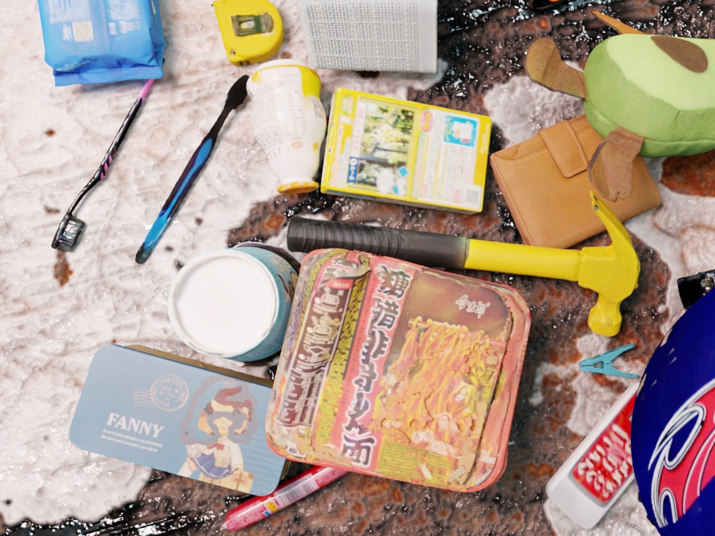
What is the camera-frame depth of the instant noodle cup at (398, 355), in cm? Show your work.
Opposite edges: (282, 347), (518, 392)
Actual span across the line of sight ≈ 19.0 cm
Span in pixels = √((518 - 282)² + (392 - 347)²) = 240 px
Focal length ≈ 730 px
Depth = focal length · actual span / span in pixels = 730 · 19.0 / 240 = 57.8 cm
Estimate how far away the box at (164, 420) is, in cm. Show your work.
Opposite edges: (77, 404), (285, 460)
Actual span across the line of sight ≈ 17.7 cm
Span in pixels = √((285 - 77)² + (460 - 404)²) = 215 px
Depth = focal length · actual span / span in pixels = 730 · 17.7 / 215 = 60.1 cm
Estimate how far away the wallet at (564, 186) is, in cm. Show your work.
Opposite edges: (513, 219), (642, 158)
Actual span across the line of sight ≈ 13.0 cm
Span in pixels = √((642 - 513)² + (219 - 158)²) = 143 px
Depth = focal length · actual span / span in pixels = 730 · 13.0 / 143 = 66.4 cm
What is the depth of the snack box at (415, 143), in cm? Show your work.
Opposite edges: (325, 141), (488, 163)
Actual span across the line of sight ≈ 14.2 cm
Span in pixels = √((488 - 325)² + (163 - 141)²) = 164 px
Depth = focal length · actual span / span in pixels = 730 · 14.2 / 164 = 63.2 cm
